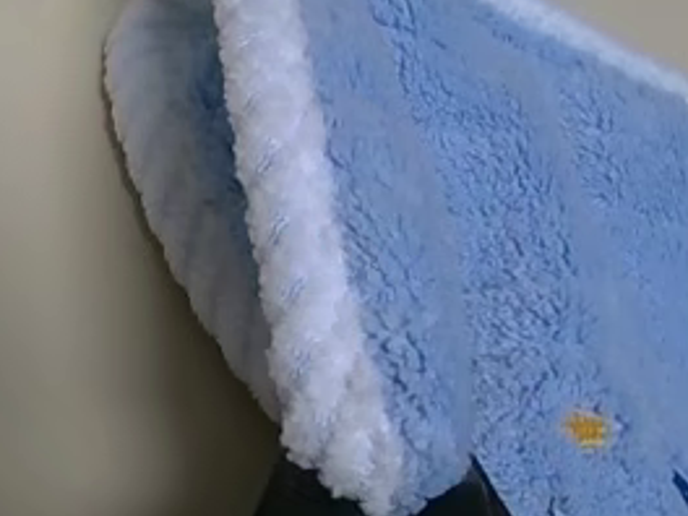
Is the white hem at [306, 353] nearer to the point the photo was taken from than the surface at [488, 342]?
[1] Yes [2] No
[1]
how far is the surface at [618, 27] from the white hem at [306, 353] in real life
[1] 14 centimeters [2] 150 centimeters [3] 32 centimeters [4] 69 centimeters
[1]
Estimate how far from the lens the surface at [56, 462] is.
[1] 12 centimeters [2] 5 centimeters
[1]
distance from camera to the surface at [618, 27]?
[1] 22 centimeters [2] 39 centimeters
[1]
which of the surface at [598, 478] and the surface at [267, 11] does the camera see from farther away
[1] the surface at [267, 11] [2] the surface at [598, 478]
[2]
